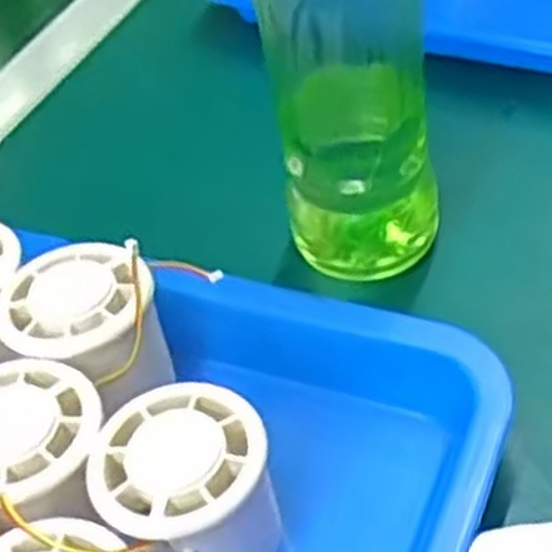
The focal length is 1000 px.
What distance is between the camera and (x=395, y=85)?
1.266ft

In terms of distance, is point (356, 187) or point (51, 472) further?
point (356, 187)

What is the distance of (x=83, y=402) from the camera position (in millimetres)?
350

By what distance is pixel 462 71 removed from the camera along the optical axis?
0.540 meters

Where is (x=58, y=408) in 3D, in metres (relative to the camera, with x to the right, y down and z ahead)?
(-0.073, 0.045, 0.350)

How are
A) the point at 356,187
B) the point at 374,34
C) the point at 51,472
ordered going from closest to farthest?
the point at 51,472 < the point at 374,34 < the point at 356,187

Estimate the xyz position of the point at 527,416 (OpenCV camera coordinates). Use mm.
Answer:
(98, 55, 381)

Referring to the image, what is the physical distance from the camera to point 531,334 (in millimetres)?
415

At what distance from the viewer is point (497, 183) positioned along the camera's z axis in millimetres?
472

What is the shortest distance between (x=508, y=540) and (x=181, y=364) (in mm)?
212

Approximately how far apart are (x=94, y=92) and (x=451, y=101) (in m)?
0.183

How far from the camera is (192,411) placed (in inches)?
13.25

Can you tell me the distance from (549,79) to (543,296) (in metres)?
0.149

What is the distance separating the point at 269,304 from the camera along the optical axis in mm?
397

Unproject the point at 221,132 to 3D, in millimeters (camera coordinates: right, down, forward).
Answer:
(-27, -73, 519)

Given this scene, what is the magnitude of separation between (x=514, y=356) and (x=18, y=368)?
0.194 metres

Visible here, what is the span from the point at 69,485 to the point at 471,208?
0.227 meters

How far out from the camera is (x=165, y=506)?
0.316 m

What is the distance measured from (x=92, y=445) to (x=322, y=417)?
9.0 centimetres

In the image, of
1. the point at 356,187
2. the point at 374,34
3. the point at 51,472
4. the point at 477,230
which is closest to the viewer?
the point at 51,472

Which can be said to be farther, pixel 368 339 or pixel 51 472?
pixel 368 339

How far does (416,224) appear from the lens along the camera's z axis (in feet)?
1.507

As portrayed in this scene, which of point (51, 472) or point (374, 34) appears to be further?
point (374, 34)
